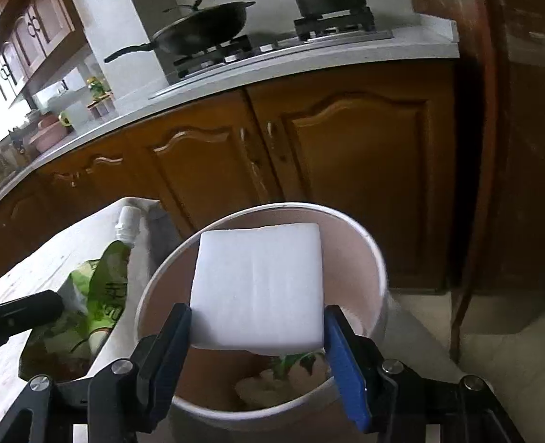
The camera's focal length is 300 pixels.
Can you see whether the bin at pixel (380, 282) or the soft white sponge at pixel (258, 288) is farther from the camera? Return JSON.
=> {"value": "bin"}
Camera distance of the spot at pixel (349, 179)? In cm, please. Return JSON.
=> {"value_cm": 69.4}
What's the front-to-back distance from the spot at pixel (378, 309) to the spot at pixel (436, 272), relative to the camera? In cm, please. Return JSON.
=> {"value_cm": 62.0}
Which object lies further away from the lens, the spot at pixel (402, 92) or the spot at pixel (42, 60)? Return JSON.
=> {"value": "spot at pixel (42, 60)"}
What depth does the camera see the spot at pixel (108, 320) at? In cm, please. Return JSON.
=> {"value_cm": 14.2}
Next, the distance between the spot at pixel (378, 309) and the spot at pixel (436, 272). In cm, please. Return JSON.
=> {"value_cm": 76.4}
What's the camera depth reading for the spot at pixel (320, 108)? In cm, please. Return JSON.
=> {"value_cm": 60.1}
